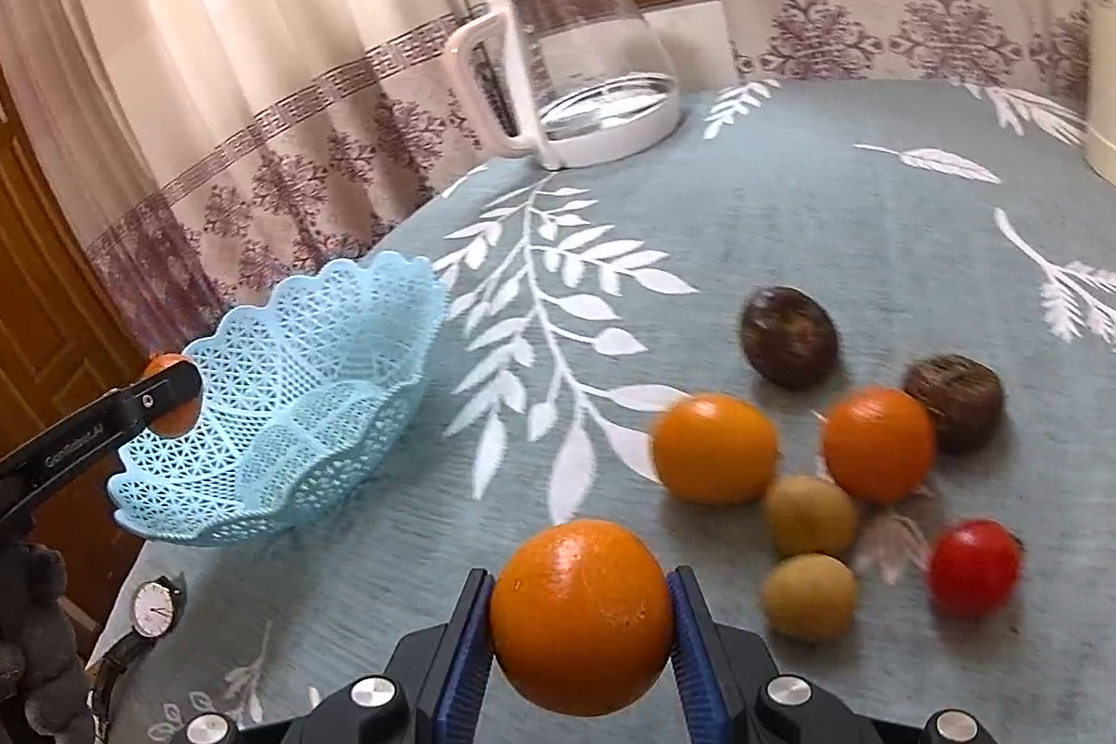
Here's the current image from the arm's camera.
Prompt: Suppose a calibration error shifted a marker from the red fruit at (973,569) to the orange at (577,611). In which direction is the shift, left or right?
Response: left

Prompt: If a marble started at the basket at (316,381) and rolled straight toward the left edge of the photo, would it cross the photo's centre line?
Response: no

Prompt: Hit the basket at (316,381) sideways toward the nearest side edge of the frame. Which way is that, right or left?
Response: left

